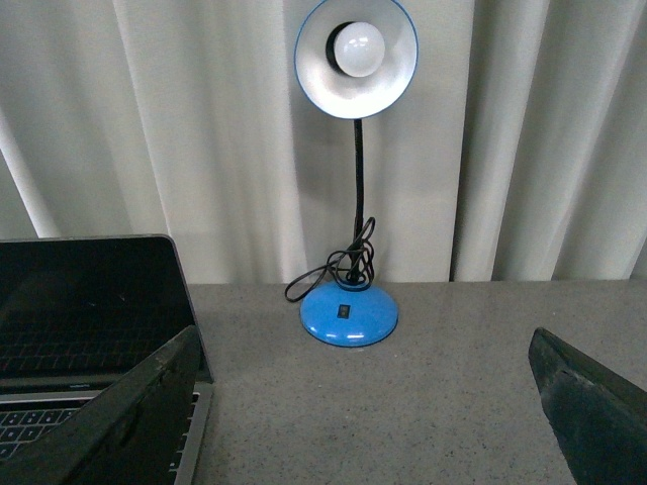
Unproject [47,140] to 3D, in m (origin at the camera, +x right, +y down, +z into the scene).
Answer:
(-0.381, -0.147, 0.548)

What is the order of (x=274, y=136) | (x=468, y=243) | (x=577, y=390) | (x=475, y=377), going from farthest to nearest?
1. (x=468, y=243)
2. (x=274, y=136)
3. (x=475, y=377)
4. (x=577, y=390)

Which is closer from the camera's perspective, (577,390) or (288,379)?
(577,390)

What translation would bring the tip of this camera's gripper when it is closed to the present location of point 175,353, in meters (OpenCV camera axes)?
(-0.039, 0.000, -0.015)

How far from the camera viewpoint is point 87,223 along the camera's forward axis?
0.63m

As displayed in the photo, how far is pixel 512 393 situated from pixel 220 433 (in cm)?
32.5

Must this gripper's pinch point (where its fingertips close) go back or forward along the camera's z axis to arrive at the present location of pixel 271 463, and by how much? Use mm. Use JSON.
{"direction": "forward", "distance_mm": 287}

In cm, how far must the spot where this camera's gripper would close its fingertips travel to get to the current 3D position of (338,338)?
43.1

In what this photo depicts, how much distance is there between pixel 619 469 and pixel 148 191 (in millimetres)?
640

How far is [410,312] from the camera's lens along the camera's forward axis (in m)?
0.58

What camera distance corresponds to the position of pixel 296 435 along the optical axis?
0.41 meters

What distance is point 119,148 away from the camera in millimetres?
581

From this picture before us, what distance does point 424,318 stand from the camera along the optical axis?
57.0cm

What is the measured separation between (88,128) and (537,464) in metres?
0.68

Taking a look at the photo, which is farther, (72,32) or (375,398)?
(72,32)

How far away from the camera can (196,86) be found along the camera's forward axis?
50.7 cm

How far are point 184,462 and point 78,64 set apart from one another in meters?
0.50

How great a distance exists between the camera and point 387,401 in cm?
44.8

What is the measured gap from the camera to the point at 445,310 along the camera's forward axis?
23.03 inches

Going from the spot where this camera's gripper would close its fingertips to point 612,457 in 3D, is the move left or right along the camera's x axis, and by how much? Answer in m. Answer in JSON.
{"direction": "right", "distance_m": 0.046}

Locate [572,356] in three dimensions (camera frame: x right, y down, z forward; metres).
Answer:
(0.054, 0.023, 0.086)

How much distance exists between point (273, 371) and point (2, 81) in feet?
1.63

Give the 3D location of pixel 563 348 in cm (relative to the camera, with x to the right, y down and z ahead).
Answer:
(5.3, 2.2, 8.9)

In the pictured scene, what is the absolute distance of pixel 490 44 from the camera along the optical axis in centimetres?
48.8

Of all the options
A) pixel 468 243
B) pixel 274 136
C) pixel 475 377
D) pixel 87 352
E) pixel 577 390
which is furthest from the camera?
pixel 468 243

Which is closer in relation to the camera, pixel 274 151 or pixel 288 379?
pixel 288 379

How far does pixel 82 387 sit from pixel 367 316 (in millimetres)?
350
